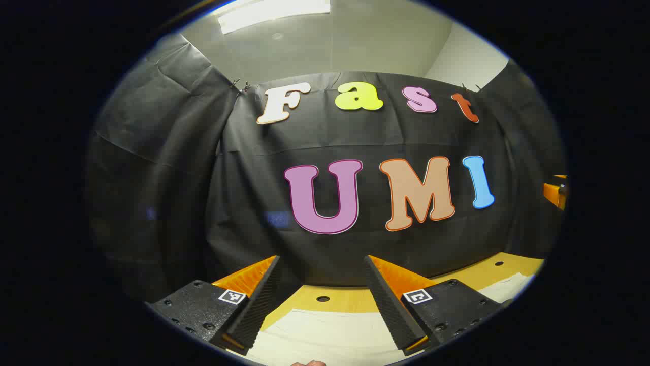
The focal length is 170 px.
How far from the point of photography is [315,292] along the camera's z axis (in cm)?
57.4

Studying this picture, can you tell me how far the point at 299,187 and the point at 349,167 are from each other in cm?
20.6

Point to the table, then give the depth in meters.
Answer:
(350,300), 0.484 meters

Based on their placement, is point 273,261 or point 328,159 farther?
point 328,159

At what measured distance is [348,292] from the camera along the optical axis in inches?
21.97

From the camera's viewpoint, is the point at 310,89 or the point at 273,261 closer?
the point at 273,261

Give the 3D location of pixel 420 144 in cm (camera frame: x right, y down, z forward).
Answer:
(40.7, -20.3, 58.2)

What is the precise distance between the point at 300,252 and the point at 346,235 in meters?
0.203

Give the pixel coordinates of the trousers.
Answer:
(330, 333)

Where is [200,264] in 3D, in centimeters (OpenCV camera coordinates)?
(-58.4, 41.1, 51.0)

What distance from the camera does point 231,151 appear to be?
68.7 cm

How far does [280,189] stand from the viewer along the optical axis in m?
0.629

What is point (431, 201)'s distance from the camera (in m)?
0.538

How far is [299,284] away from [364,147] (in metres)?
0.734

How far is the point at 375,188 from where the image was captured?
0.576 m

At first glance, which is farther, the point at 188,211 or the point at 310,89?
the point at 310,89

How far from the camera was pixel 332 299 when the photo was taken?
0.506 metres

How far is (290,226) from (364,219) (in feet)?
0.937

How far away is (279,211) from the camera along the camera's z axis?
0.620m
